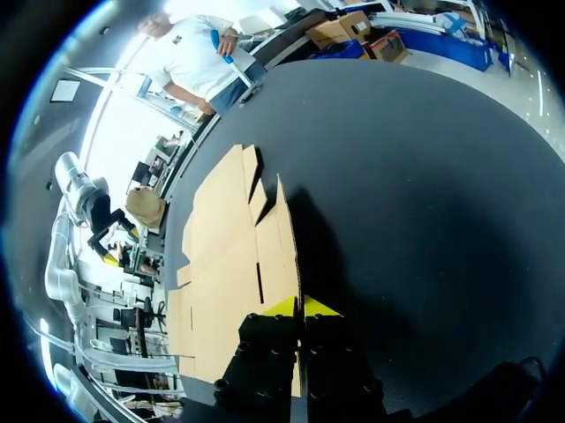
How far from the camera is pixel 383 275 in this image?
0.117 m

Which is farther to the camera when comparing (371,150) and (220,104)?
(220,104)

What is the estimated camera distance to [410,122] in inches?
5.30

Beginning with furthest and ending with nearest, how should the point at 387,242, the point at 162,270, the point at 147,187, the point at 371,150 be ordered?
the point at 162,270
the point at 147,187
the point at 371,150
the point at 387,242

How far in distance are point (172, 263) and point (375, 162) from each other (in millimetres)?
492

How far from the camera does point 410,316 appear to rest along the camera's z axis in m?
0.095

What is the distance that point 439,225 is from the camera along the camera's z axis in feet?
0.333

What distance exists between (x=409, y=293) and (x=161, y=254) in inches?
139.09

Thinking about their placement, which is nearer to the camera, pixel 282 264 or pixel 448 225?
pixel 448 225

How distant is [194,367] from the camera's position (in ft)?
0.639

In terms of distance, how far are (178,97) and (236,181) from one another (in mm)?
1111

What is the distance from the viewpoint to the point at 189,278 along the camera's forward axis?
0.292 meters

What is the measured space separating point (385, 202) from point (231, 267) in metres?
0.173

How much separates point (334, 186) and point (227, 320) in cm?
18.5

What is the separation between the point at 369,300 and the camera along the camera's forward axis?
0.384 ft

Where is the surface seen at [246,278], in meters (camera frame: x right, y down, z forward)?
(-0.051, 0.054, 0.181)

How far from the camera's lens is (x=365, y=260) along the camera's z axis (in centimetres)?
12.9

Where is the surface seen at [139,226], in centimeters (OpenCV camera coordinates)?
(-274.1, 2.4, 240.8)

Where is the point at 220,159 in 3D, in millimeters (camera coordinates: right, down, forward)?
(-176, -152, 387)

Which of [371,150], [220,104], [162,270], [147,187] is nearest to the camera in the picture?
[371,150]

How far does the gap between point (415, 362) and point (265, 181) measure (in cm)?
25.0

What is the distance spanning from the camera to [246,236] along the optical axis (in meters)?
0.204

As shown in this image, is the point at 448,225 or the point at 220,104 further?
the point at 220,104
